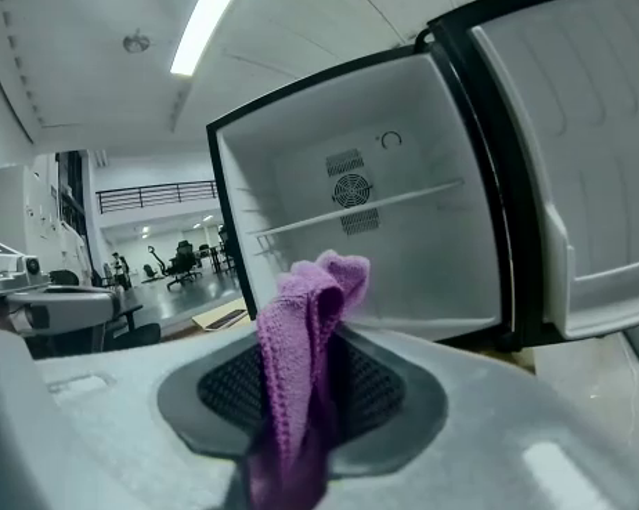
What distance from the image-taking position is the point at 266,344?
77 millimetres

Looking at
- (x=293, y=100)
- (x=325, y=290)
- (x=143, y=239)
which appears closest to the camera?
(x=325, y=290)

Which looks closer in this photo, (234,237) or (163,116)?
(234,237)

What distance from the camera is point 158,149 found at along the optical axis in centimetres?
257.7

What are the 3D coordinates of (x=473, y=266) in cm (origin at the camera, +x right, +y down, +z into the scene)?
(24.7, 2.6, 30.1)

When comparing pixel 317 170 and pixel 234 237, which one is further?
pixel 317 170

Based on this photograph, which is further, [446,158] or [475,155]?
[446,158]

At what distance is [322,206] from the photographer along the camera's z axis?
49.1 cm

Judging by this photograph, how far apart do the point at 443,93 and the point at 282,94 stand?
0.779ft

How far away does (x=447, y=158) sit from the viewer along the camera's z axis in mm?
287

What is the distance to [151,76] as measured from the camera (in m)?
1.238

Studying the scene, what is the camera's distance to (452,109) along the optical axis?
0.215 m

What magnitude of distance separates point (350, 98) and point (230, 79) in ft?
7.912

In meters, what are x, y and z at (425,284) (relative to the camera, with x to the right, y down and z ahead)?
(0.225, 0.067, 0.429)

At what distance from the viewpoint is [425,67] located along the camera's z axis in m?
0.210

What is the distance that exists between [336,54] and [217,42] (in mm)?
1340

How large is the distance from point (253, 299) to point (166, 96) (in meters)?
2.746

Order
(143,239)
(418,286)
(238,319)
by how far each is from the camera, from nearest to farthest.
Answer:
(418,286), (238,319), (143,239)

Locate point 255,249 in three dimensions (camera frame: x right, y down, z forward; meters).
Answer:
(-0.113, -0.008, 0.360)

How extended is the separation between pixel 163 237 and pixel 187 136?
93.78 inches

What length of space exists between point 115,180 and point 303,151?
420.4 centimetres

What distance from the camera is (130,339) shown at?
3.956ft

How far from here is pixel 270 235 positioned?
1.368 feet
